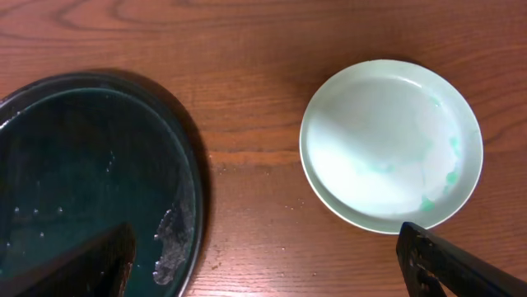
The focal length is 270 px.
The gripper must shift which way to line up with the clean-looking plate at pixel (392,143), left or right? Reply in plain English.

With the gripper as reference, the clean-looking plate at pixel (392,143) sits to the right.

After a 400 millimeters push forward along its pointing axis, is the end effector still shy of the clean-looking plate at pixel (392,143)? True or false?

False.

